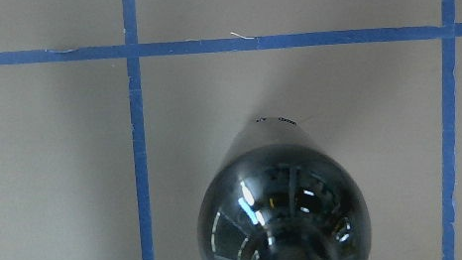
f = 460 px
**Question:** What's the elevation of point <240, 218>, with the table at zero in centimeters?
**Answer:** 18 cm

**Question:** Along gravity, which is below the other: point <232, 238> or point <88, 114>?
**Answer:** point <88, 114>

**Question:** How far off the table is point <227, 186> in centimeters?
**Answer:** 17 cm

